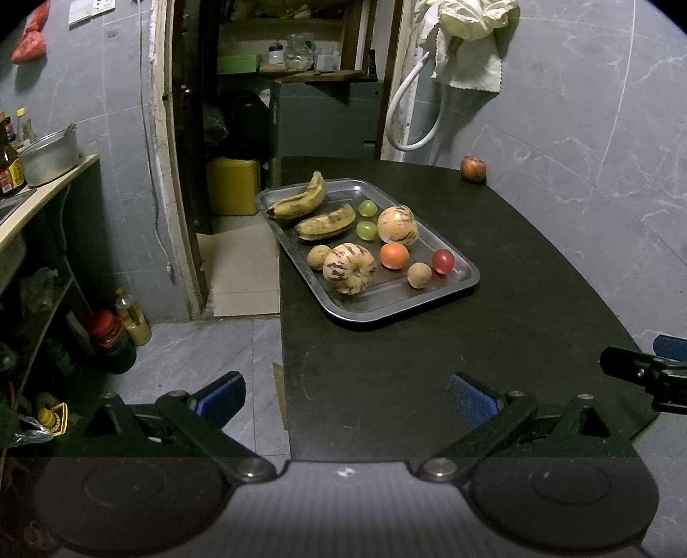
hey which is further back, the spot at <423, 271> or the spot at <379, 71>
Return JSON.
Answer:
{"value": "spot at <379, 71>"}
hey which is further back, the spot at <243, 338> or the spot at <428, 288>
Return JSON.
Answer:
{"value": "spot at <243, 338>"}
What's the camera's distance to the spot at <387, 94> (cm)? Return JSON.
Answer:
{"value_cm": 86.7}
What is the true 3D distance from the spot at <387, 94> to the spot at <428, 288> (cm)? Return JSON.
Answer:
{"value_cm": 82.5}
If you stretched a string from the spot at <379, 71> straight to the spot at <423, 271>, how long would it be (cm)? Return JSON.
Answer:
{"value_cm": 127.7}
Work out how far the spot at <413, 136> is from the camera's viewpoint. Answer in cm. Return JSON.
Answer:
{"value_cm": 89.7}
